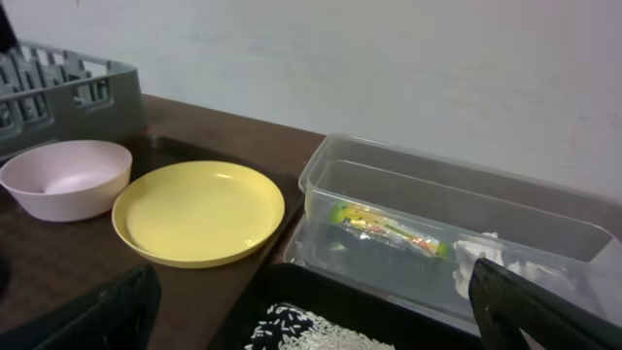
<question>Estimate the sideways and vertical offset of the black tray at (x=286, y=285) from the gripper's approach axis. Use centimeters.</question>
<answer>left by 2.1 cm, down by 13.9 cm</answer>
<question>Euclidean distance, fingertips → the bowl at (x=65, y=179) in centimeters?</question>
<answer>~42.2 cm</answer>
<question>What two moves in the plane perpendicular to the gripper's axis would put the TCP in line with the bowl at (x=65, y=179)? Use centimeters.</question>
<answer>left by 30.4 cm, down by 9.7 cm</answer>
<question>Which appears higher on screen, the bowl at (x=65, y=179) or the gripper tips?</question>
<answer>the bowl at (x=65, y=179)</answer>
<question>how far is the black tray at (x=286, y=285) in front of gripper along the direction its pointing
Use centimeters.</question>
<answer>~14.6 cm</answer>
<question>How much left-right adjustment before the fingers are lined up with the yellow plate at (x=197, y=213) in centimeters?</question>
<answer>left by 13.1 cm</answer>
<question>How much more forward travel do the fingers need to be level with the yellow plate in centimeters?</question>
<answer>~24.5 cm</answer>
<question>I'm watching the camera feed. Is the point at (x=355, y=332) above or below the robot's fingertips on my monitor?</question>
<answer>below</answer>
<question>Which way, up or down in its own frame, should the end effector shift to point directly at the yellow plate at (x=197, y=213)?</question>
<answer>down</answer>
